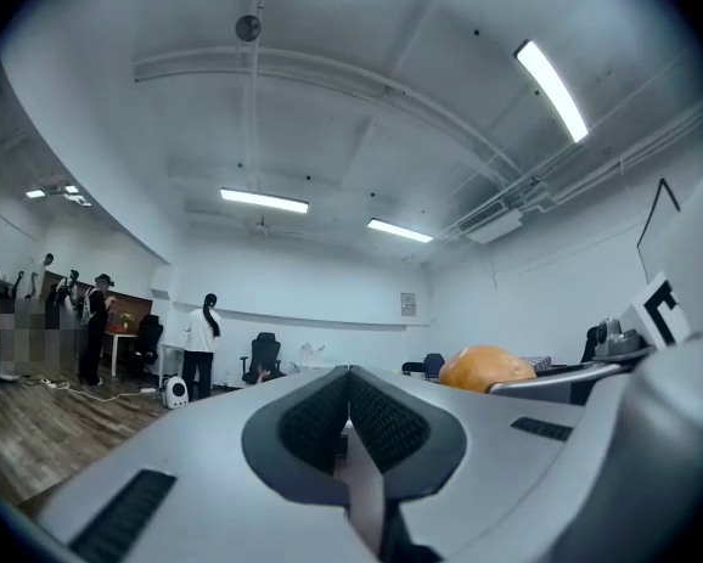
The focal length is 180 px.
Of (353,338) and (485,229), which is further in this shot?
(353,338)

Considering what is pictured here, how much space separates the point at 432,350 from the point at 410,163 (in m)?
4.405

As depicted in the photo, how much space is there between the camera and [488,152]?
6.742 feet

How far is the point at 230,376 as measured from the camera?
10.025 feet

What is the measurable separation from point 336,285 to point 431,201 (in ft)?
8.934

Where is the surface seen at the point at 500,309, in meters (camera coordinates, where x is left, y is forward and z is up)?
(-3.001, 3.129, -0.590)

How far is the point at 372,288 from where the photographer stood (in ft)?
14.875

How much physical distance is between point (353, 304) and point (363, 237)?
1.618m

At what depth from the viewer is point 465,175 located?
2594 mm

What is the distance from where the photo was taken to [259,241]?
3.869 metres

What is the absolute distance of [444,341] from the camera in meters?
4.269

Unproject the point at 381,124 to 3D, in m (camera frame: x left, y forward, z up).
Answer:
(-0.409, 1.959, 2.080)

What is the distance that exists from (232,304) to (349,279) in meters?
2.664

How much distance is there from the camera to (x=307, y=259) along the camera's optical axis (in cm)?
415.7

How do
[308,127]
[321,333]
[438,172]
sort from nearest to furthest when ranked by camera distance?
[308,127]
[438,172]
[321,333]

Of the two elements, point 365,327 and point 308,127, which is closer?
point 308,127

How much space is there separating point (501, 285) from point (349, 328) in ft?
11.160

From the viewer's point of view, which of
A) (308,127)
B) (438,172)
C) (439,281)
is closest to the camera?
(308,127)

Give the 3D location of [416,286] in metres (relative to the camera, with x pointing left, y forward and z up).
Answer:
(-1.817, 4.987, -0.143)

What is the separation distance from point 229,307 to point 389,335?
3.716m

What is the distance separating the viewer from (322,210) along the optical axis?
3633 mm

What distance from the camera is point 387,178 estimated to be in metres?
2.831

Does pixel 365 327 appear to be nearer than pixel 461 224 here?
No
